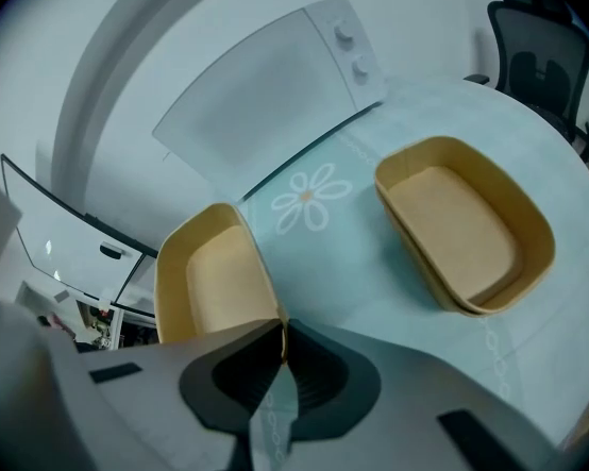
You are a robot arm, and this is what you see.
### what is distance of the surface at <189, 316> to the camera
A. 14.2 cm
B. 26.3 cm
A

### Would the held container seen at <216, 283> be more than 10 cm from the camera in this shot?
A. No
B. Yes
B

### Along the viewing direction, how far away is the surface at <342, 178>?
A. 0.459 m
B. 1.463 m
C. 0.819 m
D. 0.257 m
D

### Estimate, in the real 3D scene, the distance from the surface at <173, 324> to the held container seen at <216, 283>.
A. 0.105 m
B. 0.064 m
B

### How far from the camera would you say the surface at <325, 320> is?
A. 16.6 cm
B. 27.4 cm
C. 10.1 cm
A

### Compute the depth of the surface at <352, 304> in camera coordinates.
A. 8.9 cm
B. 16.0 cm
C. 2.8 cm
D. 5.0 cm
B

